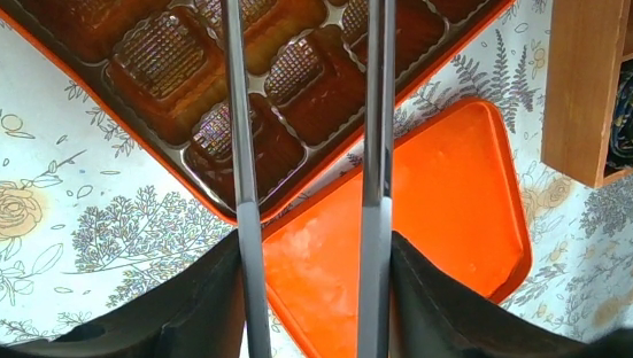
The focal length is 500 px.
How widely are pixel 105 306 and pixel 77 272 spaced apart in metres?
0.03

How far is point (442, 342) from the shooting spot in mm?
77

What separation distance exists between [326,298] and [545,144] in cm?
19.2

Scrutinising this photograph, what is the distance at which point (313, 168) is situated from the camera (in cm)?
22.0

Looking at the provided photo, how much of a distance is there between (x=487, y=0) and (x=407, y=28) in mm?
39

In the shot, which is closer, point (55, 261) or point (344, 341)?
point (55, 261)

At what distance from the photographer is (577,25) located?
0.30 meters

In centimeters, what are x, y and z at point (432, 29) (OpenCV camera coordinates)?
(5.4, -6.9, 22.7)

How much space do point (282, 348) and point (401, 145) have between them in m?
0.16

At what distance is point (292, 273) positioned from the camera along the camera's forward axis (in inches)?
12.04

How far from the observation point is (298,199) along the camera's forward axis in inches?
11.40

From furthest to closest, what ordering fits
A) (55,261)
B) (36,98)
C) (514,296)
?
1. (514,296)
2. (55,261)
3. (36,98)

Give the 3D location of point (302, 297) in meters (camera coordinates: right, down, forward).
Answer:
(-0.009, 0.076, 0.318)

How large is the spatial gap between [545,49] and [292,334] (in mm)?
251

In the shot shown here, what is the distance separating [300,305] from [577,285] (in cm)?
29.4

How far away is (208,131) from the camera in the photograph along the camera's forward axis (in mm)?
209

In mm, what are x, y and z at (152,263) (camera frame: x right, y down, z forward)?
(-89, 46, 269)

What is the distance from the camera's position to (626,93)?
300 millimetres

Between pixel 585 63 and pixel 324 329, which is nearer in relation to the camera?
pixel 585 63

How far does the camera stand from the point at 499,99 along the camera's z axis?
1.059 ft

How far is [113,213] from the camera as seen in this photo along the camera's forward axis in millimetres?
249

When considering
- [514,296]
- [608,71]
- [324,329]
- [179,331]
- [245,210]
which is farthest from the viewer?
[514,296]

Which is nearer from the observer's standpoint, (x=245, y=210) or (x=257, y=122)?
(x=245, y=210)
